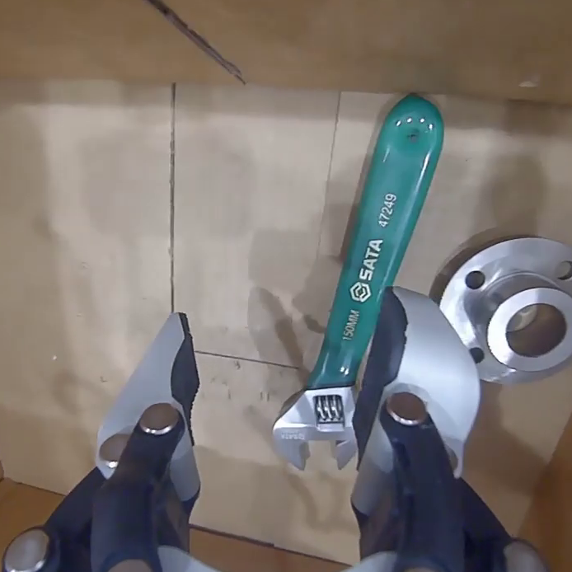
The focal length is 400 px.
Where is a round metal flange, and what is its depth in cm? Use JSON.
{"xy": [522, 302], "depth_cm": 12.2}
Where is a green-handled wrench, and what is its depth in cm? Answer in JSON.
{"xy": [409, 146], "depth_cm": 12.4}
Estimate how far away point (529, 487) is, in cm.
16.9
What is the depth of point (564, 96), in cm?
10.7
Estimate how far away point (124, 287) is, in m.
0.177
